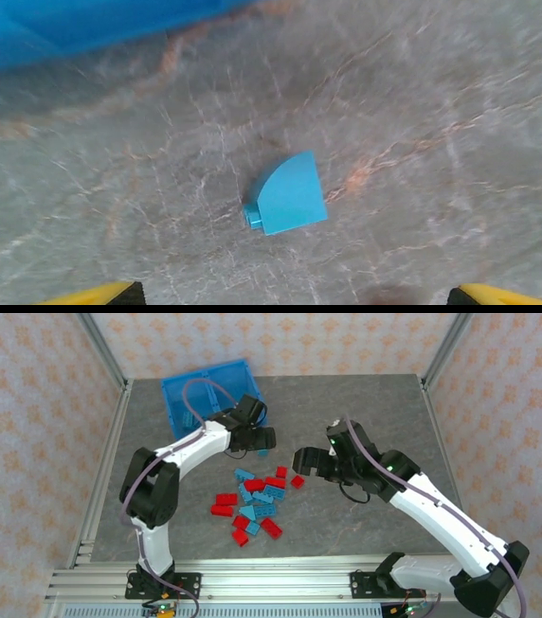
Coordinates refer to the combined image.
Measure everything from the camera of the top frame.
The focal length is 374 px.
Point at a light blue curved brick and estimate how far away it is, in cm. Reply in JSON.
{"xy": [287, 195], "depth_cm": 16.1}
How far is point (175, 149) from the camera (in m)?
0.18
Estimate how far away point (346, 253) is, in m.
0.20
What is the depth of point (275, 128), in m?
0.19
